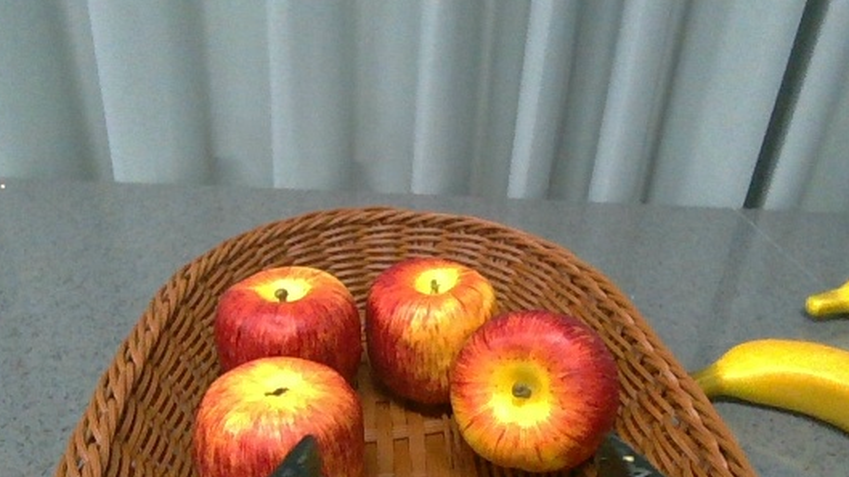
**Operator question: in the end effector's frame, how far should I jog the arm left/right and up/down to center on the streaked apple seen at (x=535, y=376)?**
2.0 in right, 3.3 in down

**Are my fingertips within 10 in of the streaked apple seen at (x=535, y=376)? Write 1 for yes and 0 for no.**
1

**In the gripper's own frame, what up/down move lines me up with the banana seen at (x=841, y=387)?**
5.3 in down

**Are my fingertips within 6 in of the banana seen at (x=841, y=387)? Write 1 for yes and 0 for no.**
0

